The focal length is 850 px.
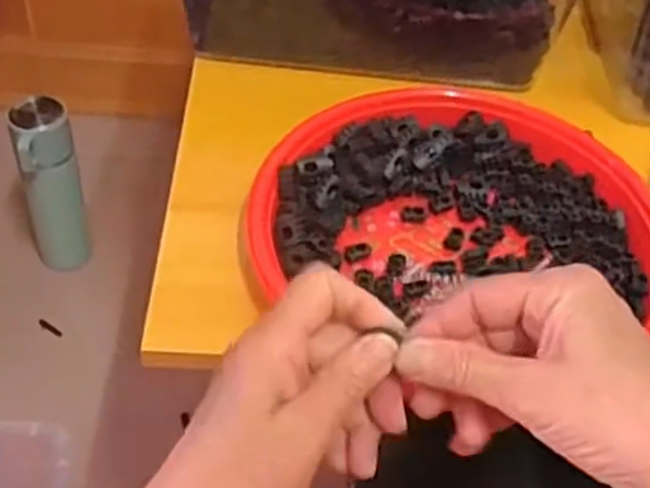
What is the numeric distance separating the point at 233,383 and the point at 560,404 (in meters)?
0.123

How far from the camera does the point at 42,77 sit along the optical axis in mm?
1231

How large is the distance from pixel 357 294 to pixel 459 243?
0.514 feet

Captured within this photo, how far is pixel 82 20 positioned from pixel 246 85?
67.3 centimetres

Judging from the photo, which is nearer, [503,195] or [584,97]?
[503,195]

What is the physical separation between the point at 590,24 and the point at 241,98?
0.293 meters

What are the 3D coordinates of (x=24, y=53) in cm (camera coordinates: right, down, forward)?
(-43.5, -27.6, 122.4)

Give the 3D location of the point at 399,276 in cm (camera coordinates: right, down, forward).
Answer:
(4.2, 1.8, 47.5)

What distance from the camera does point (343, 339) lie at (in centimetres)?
37.4

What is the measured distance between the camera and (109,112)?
123.3 cm

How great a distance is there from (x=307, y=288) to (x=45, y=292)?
34.18 inches

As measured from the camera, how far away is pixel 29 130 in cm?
96.9

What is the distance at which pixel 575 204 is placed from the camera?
525 millimetres

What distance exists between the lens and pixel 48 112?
3.229ft

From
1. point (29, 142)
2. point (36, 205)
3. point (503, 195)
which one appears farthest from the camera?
point (36, 205)

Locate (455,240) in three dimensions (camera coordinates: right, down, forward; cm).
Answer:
(7.7, -0.2, 50.2)

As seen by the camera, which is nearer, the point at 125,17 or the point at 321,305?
the point at 321,305

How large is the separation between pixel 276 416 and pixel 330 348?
0.195 feet

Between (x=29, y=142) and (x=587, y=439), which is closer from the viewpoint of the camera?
(x=587, y=439)

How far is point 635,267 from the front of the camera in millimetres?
488

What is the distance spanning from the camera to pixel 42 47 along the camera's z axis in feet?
3.976

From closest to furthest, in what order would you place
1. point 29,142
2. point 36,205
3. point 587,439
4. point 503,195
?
point 587,439, point 503,195, point 29,142, point 36,205

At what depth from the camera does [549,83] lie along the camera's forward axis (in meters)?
0.627
